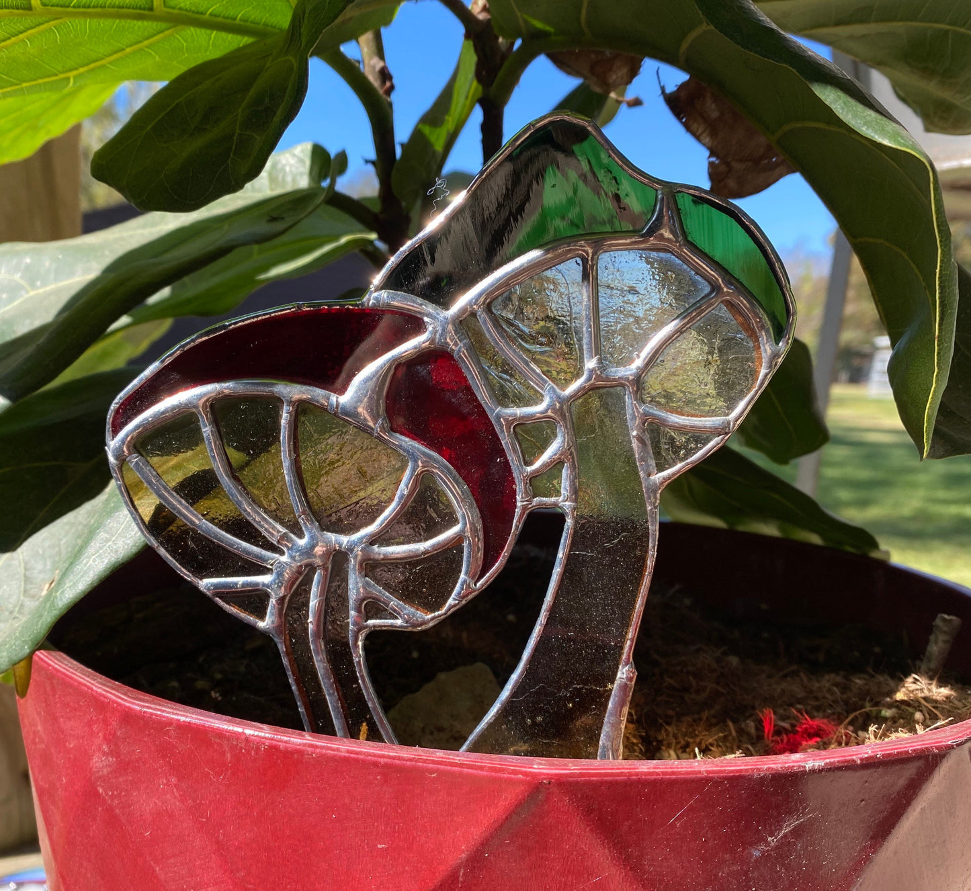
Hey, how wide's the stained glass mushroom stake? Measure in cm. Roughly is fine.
15
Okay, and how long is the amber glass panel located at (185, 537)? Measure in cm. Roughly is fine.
4
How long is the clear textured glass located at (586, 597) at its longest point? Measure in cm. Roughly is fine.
9
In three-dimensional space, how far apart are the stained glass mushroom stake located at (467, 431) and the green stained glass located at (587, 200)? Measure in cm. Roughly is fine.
6
